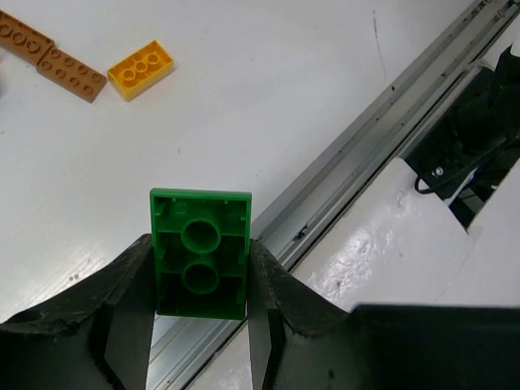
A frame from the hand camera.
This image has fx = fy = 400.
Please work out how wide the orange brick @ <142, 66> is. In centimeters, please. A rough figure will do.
The true width of the orange brick @ <142, 66> is 4 cm.
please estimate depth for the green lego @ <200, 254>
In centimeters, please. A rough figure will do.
The distance between the lens and the green lego @ <200, 254> is 13 cm.
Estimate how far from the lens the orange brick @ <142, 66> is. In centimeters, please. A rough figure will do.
Relative to the camera, the orange brick @ <142, 66> sits at a depth of 41 cm.
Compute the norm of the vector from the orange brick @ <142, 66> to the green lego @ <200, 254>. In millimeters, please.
The straight-line distance between the orange brick @ <142, 66> and the green lego @ <200, 254> is 334 mm.
